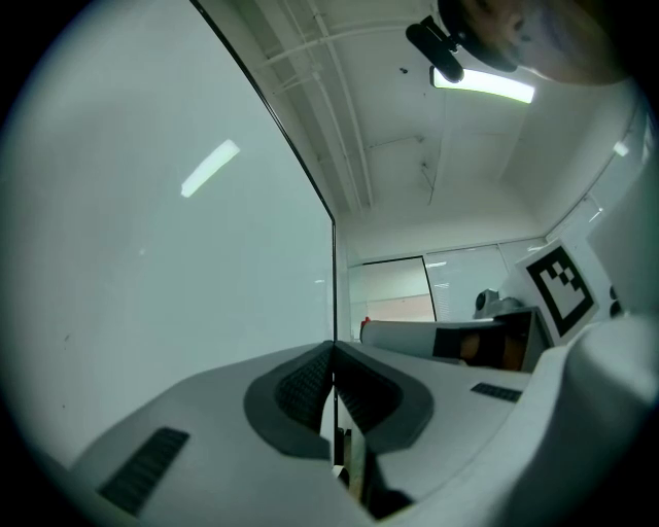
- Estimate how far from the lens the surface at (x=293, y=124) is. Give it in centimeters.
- I'd estimate 127.7 centimeters.
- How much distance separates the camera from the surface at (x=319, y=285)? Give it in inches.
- Roughly 11.6 inches.
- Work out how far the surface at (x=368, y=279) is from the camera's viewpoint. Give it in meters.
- The depth is 2.237 meters.
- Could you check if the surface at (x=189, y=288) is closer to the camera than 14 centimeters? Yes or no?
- yes
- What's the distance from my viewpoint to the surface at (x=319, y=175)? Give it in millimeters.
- About 1939 millimeters.
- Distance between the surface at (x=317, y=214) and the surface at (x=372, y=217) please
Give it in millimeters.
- My estimate is 2386 millimeters.
